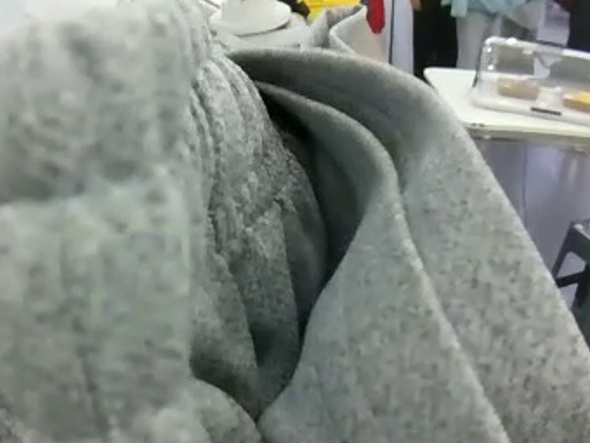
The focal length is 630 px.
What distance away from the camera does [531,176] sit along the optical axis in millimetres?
3502

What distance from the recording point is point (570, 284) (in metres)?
2.308

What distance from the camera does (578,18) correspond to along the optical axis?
3521mm

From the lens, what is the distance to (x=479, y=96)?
1835mm

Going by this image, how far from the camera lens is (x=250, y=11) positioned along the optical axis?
0.934ft

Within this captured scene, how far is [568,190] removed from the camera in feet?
10.986

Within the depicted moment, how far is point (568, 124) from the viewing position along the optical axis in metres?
1.716
